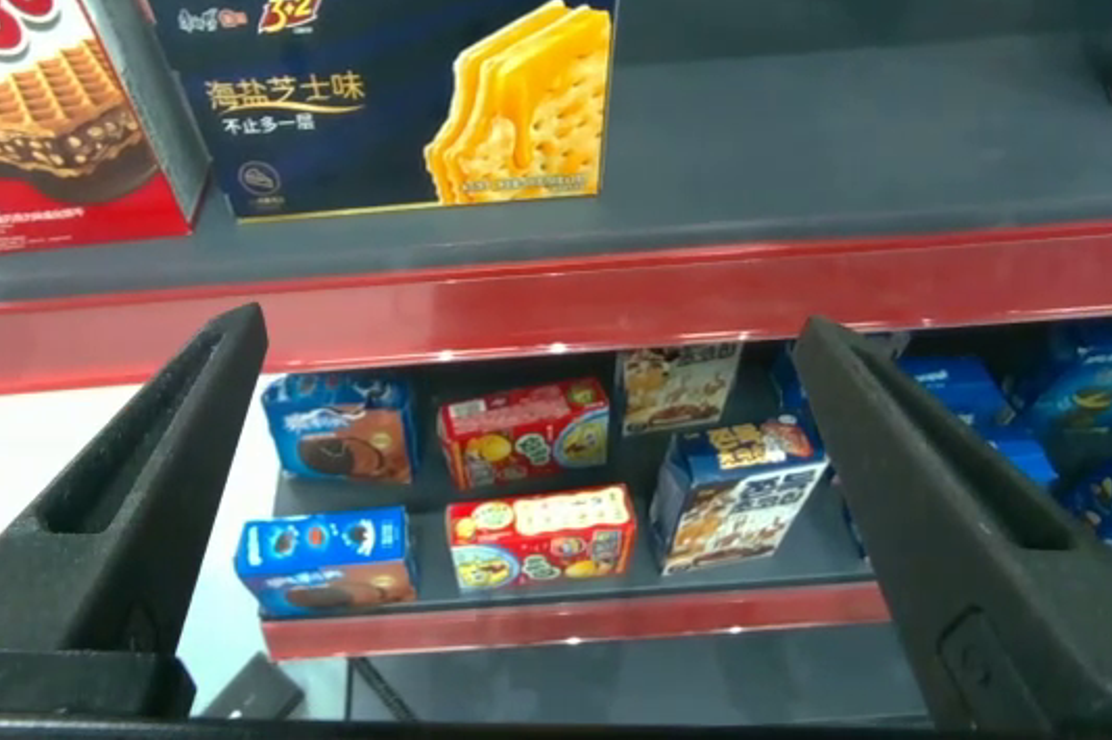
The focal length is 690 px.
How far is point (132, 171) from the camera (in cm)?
26.2
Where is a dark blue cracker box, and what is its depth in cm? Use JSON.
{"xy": [393, 94], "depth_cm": 24.4}
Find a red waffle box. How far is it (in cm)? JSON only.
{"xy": [17, 115], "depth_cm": 24.3}
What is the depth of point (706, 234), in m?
0.270
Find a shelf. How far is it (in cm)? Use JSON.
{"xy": [645, 292], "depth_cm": 27.1}
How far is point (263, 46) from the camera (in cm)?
22.9
